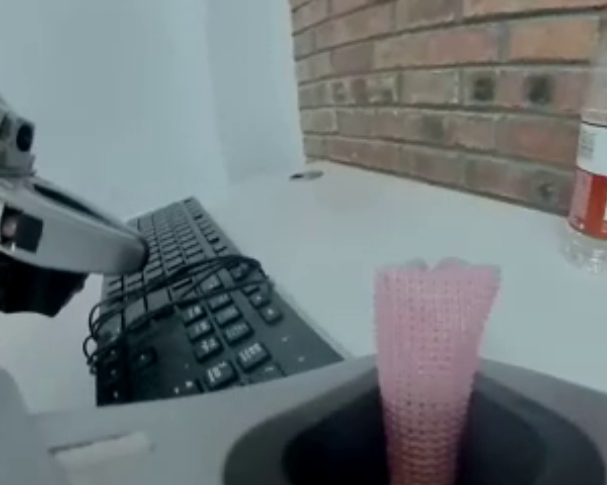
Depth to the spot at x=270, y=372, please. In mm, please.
Approximately 154 millimeters.
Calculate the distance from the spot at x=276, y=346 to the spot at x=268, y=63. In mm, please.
Around 702 millimeters, point to point.
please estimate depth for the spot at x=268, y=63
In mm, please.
Maybe 686 millimeters.
